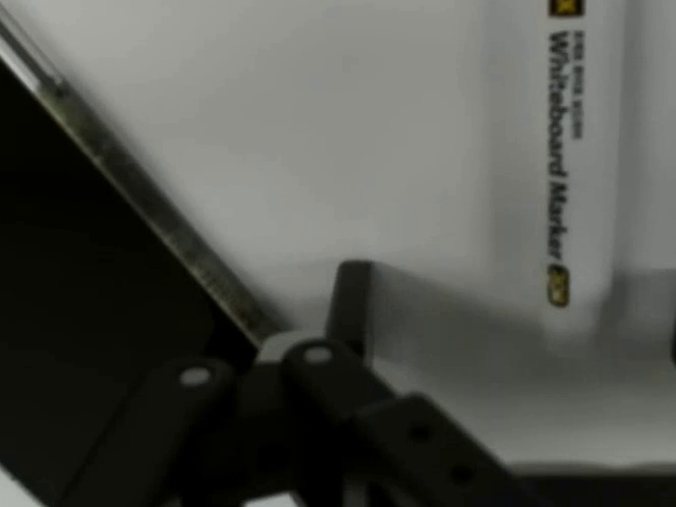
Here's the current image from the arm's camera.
(1) How much distance separates the camera from pixel column 475, row 449?
Solution: In this image, the depth of pixel column 475, row 449 is roughly 9.1 cm.
(2) Is the marker at column 585, row 101 farther from the camera than pixel column 176, row 278, or is it the other way around?
Solution: Between the marker at column 585, row 101 and pixel column 176, row 278, the object deeper in the scene is pixel column 176, row 278.
(3) Guess how far pixel column 602, row 216 is from the lens.
Solution: In this image, the depth of pixel column 602, row 216 is roughly 13.6 cm.
(4) Can you estimate how far pixel column 654, row 333 is from the marker at column 585, row 101?
Solution: The distance separating the marker at column 585, row 101 and pixel column 654, row 333 is roughly 6.1 cm.
(5) Pixel column 654, row 333 — depth?
Solution: Pixel column 654, row 333 sits 16.0 cm from the camera.
(6) Guess how far pixel column 584, row 73 is from the lens.
Solution: The estimated depth of pixel column 584, row 73 from the camera is 12.5 cm.
(7) What is the direct line distance between pixel column 475, row 449 and pixel column 281, row 67?
Solution: The distance separating pixel column 475, row 449 and pixel column 281, row 67 is roughly 8.6 cm.
(8) Find the distance between pixel column 281, row 67 and the camera.
Solution: Pixel column 281, row 67 is at a depth of 14.6 cm.
